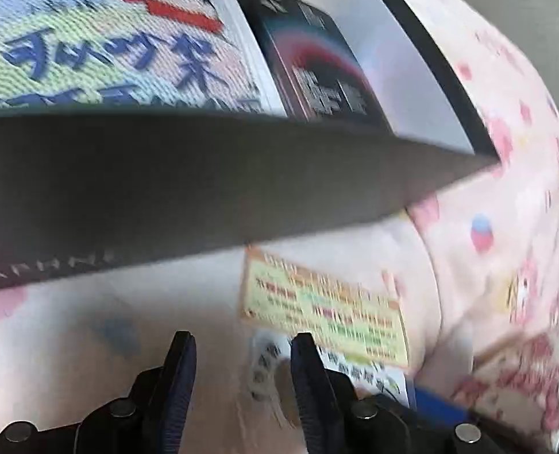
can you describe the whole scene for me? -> a dark open box with colourful printed items inside sits across the top of the view, on a pale cloth with pink patterns. below it are a flat cream-coloured piece and a whitish item, with black gripper fingers reaching in from the bottom edge.
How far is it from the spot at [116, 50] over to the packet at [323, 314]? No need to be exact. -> 7 inches.
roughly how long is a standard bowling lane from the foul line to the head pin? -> about 18 metres (60 feet)
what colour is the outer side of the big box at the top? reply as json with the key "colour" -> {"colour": "black"}
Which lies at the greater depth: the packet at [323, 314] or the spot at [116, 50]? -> The packet.
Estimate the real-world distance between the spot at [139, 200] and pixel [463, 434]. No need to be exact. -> 4 inches.
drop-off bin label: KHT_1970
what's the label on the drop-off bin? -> KHT_1970
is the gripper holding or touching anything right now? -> it doesn't look like it's gripping anything, though its fingertips are right over a whitish item on the cloth.
